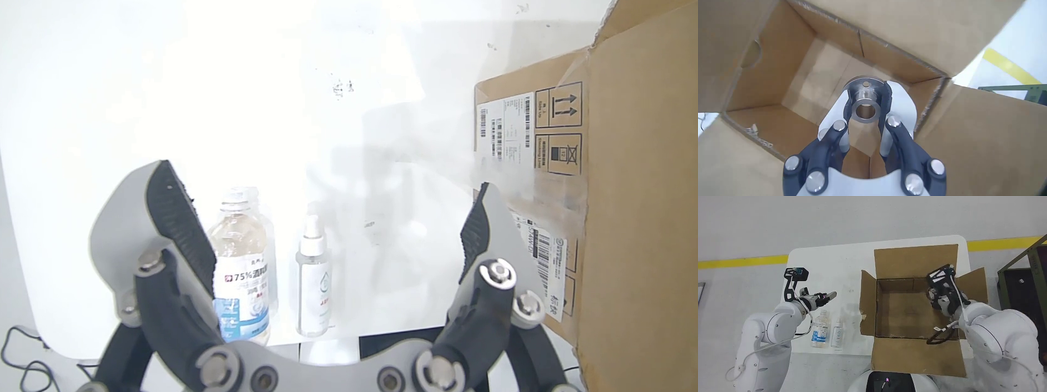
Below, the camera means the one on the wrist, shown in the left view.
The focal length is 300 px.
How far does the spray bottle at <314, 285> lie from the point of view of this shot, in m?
roughly 0.33 m

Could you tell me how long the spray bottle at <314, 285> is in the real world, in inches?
roughly 6 in

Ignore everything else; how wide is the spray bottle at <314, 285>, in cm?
roughly 4 cm

